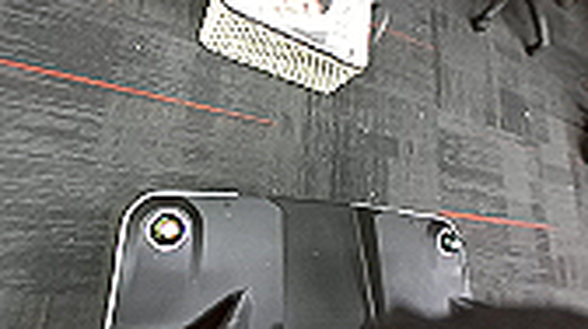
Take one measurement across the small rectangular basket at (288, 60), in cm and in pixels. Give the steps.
True size ≈ 37.5 cm
Edge pixels: (203, 19), (339, 84)
Size in pixels = √((339 − 203)² + (84 − 19)²) = 151 px
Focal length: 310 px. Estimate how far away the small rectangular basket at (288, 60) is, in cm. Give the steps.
Distance = focal length × true size / size in pixels = 310 × 37.5 / 151 = 77.0 cm
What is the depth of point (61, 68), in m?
0.639
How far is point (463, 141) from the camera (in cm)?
117.1
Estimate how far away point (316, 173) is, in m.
0.876
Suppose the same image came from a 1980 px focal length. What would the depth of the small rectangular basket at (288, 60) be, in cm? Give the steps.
Distance = focal length × true size / size in pixels = 1980 × 37.5 / 151 = 491.7 cm
